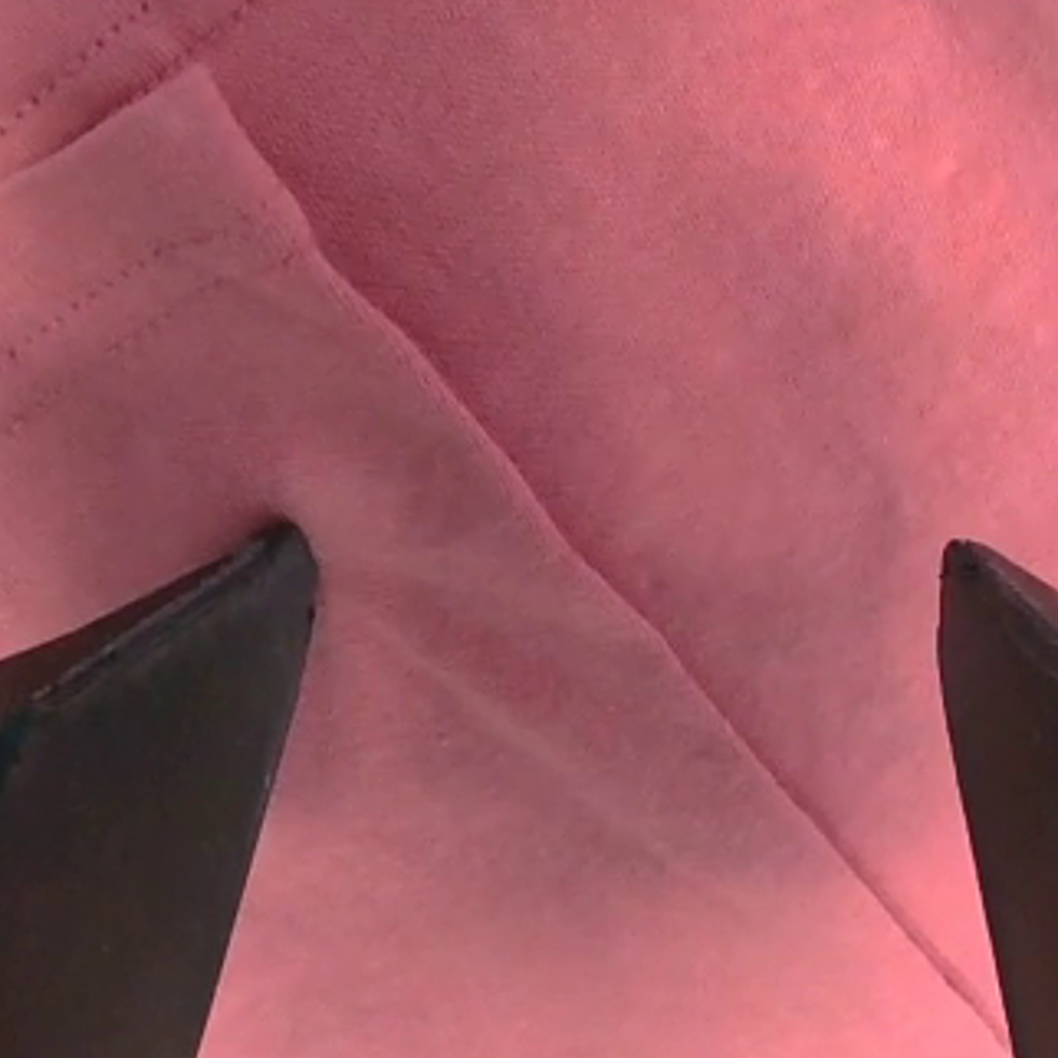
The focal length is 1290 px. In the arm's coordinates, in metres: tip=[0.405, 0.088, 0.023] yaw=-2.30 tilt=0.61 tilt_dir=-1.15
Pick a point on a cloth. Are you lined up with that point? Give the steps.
Cloth: at (662, 123)
Where the gripper would land if lowered straight down: (591, 527)
Gap right in the picture: about 0.009 m
Gap up in the picture: about 0.048 m
Picture right, in the arm's axes = (cos(yaw), sin(yaw)) = (cos(-2.30), sin(-2.30)) = (-0.666, -0.746)
Picture up, in the arm's axes = (-sin(yaw), cos(yaw)) = (0.746, -0.666)
Move = gap right * picture right + gap up * picture up = 0.009 * (-0.666, -0.746) + 0.048 * (0.746, -0.666) = (0.030, -0.039) m
Goal = tip + move = (0.405, 0.088) + (0.030, -0.039) = (0.435, 0.049) m
Distance to move = sqrt(0.030^2 + (-0.039)^2) = 0.049 m
Lined up (within 0.02 m)? 0.049 >= 0.02, so no
